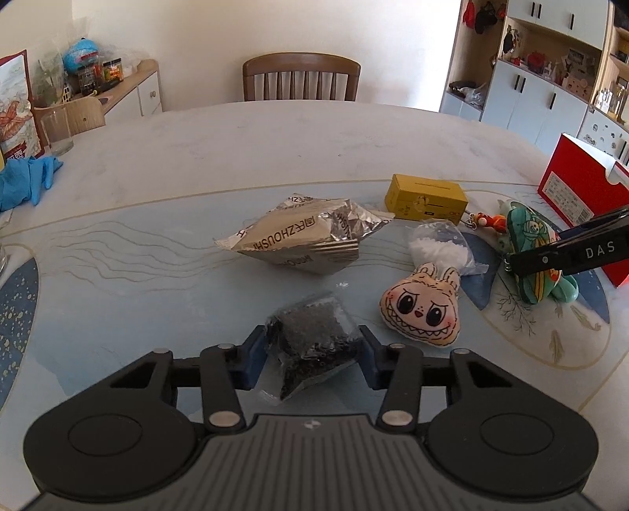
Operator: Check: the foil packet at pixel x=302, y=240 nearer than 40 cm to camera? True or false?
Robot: true
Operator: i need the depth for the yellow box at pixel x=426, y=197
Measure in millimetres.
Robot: Close to 241 mm.
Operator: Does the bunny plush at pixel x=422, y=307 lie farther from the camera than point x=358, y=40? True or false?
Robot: false
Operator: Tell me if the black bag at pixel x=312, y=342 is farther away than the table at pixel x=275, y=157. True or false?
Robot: false
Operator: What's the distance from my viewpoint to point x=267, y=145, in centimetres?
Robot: Roughly 34.9 cm from the viewpoint.
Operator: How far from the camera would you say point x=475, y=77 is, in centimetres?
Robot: Looks like 235.1 cm.
